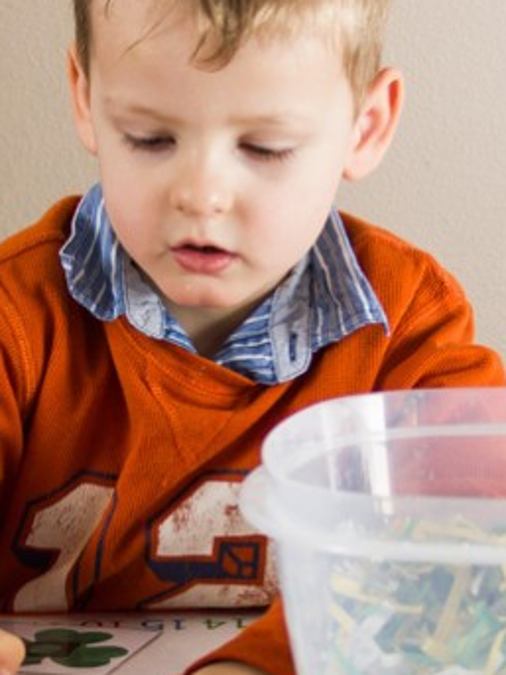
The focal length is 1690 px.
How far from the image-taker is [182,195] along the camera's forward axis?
32.0 inches

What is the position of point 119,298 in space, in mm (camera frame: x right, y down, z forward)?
(-73, -22, 926)

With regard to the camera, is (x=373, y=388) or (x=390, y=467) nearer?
(x=390, y=467)

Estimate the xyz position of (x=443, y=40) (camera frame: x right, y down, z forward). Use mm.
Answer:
(137, -213, 1209)

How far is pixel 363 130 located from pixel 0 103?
13.5 inches

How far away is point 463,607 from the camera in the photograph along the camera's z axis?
0.57 metres

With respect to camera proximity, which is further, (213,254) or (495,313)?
(495,313)

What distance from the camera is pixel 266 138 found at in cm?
82

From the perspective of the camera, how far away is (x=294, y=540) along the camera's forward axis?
59 centimetres

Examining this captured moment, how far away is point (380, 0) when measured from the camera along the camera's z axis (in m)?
0.91

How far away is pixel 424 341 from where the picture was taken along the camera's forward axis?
968 millimetres

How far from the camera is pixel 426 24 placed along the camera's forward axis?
1.20m

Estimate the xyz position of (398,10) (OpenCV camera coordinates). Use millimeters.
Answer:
(103, -232, 1200)

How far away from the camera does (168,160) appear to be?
817 millimetres

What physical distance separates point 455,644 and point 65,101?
0.70 metres

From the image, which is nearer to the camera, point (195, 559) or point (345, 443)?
point (345, 443)

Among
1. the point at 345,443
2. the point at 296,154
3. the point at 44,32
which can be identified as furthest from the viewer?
the point at 44,32

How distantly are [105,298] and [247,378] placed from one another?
90 mm

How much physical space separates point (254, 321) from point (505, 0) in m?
0.39

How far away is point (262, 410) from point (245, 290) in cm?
8

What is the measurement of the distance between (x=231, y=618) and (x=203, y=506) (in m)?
0.07

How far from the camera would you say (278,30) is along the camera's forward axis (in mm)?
814

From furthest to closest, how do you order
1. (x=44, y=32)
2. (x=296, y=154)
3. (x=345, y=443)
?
(x=44, y=32) → (x=296, y=154) → (x=345, y=443)
